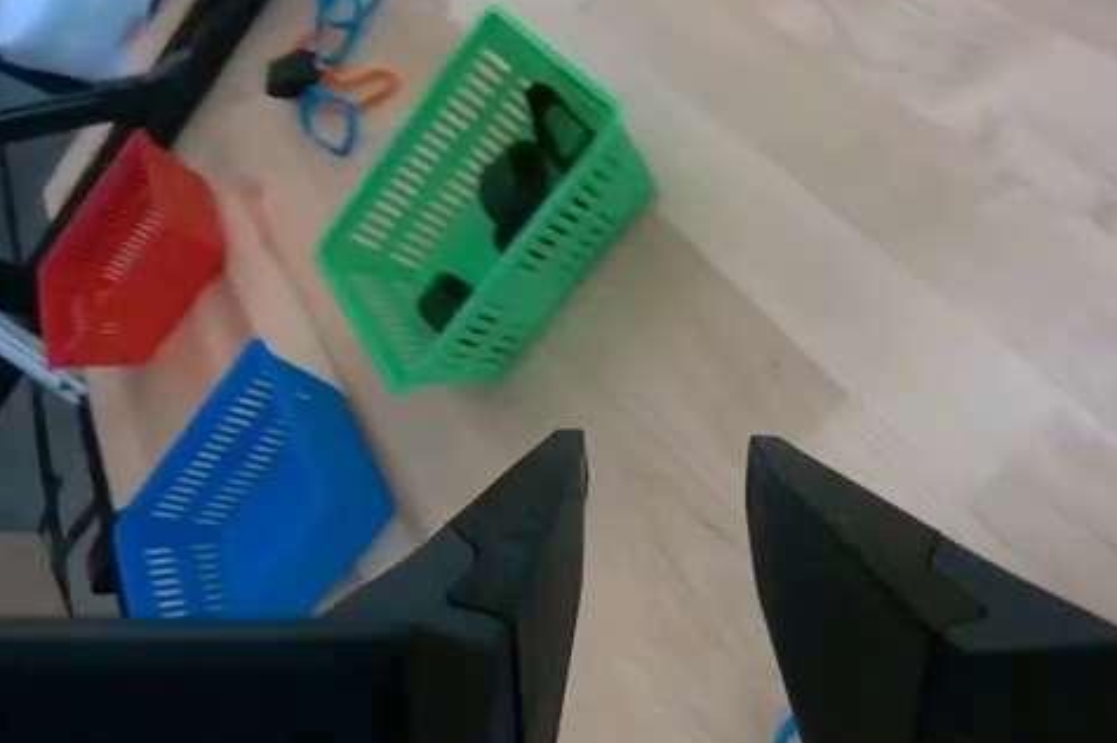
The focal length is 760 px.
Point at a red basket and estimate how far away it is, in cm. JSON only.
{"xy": [130, 276], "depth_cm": 50.3}
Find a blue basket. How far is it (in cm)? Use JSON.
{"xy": [259, 511], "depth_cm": 44.0}
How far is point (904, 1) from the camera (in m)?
0.297
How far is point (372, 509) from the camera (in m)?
0.367
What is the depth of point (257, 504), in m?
0.441
